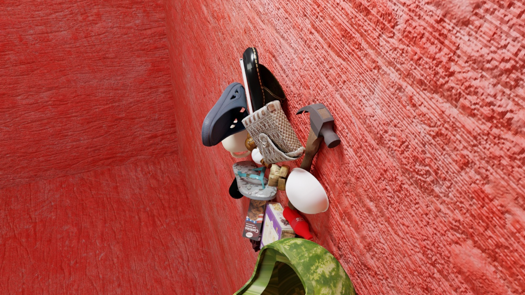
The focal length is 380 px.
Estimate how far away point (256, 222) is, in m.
1.07
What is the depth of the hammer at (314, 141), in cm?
79.6
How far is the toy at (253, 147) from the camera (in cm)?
103.0
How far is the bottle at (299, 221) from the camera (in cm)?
89.1
